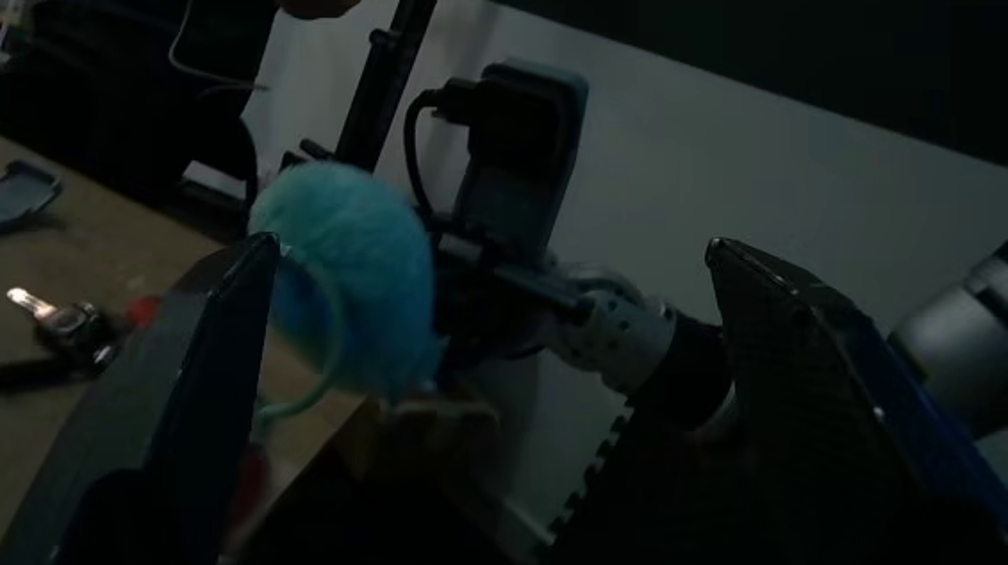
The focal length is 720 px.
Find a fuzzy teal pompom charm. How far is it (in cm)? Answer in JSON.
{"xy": [352, 300], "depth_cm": 17.2}
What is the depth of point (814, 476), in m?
0.078
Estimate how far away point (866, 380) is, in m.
0.073
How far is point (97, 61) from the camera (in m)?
0.939
